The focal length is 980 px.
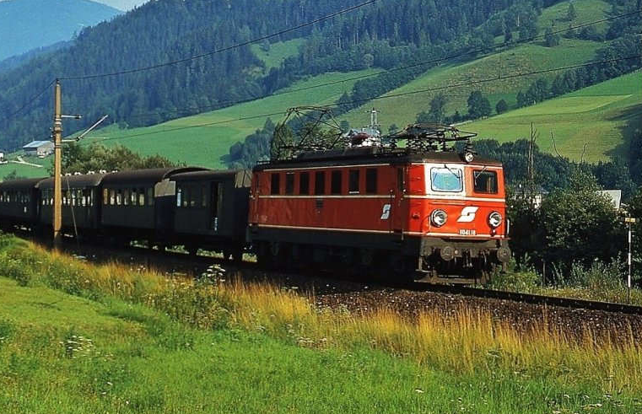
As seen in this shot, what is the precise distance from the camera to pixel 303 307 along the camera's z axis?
1963 centimetres

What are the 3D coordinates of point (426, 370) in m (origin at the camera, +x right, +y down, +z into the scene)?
(1.42, 2.20, 13.20)

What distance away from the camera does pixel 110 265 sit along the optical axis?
3150 cm

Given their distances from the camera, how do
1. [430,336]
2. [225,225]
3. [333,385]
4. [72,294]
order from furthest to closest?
[225,225] → [72,294] → [430,336] → [333,385]

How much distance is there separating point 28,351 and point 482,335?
702 centimetres

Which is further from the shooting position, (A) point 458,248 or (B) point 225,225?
(B) point 225,225

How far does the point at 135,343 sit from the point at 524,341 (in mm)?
6115

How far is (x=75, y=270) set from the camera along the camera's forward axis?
3017 cm

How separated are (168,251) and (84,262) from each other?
10.8 meters

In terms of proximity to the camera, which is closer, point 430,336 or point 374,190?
point 430,336

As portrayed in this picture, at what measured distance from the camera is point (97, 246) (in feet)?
158

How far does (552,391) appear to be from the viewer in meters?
11.9

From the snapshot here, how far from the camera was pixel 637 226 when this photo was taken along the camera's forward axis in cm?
3403

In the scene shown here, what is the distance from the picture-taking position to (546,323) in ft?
54.4

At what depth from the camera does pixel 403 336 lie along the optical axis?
15649 mm

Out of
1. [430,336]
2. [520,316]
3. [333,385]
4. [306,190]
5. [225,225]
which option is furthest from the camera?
[225,225]

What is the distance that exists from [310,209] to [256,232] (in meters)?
4.10

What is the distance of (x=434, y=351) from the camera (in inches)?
575

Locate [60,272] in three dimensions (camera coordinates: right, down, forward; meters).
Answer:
(-7.66, 1.93, 29.08)

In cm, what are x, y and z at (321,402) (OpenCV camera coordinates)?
(0, 218, 1096)

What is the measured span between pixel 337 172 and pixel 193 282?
7.56m

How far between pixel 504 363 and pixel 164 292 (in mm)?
10434

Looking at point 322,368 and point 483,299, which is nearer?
point 322,368
